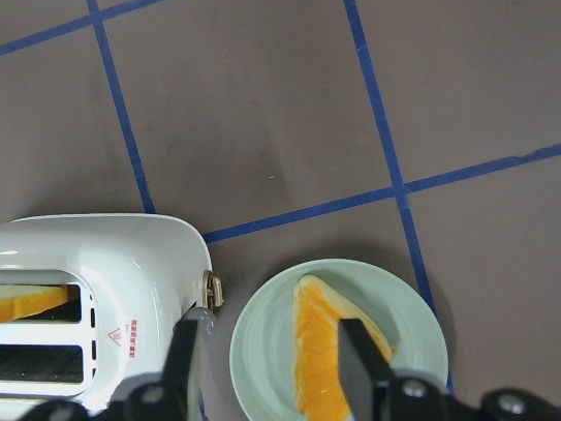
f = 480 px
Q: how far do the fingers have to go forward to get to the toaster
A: Looks like 0.157 meters.
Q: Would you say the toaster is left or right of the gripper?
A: left
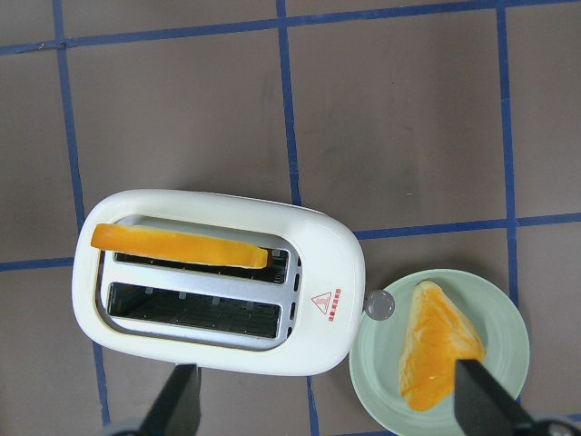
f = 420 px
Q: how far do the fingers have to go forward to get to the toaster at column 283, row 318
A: Looks like 0.156 meters.
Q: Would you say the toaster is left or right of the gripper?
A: left
